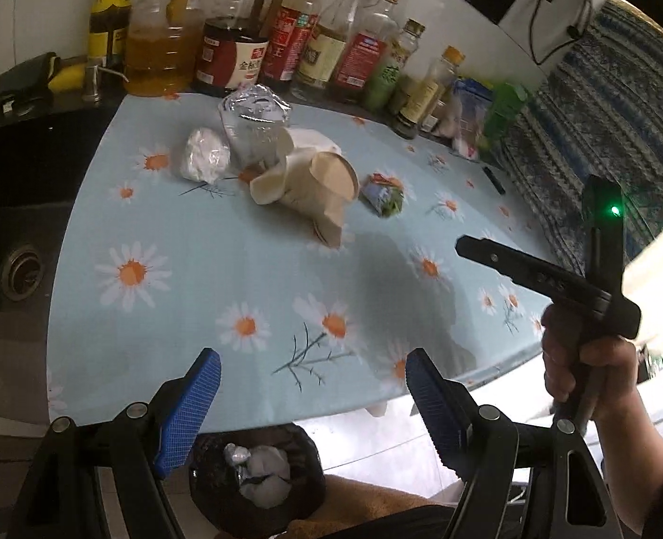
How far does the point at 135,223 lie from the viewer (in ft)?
0.707

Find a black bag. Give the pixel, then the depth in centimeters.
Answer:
(257,487), 45.2 centimeters

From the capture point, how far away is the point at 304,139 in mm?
242

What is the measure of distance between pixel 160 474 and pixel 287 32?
485mm

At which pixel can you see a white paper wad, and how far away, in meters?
(206, 156), 0.239 meters

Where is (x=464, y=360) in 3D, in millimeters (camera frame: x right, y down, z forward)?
(146, 97, 286)

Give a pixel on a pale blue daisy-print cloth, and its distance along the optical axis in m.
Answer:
(228, 264), 0.235 m

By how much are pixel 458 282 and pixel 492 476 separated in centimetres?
31.8

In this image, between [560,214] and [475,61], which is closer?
[475,61]

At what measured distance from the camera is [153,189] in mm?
239

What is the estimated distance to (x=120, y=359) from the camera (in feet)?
0.528

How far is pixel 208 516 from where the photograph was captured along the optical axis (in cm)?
32.3

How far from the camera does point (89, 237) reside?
189 millimetres

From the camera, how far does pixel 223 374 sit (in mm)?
190

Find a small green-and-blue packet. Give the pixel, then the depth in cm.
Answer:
(382, 194), 33.2 cm

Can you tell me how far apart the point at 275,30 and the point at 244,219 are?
1.035 feet

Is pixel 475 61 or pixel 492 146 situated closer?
pixel 475 61

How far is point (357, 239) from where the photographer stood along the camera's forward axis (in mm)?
307

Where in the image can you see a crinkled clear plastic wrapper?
[252,119]

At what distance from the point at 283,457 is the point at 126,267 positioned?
1.692 ft

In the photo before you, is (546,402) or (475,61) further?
(546,402)

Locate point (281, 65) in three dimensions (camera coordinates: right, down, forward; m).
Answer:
(-0.074, -0.318, 0.371)
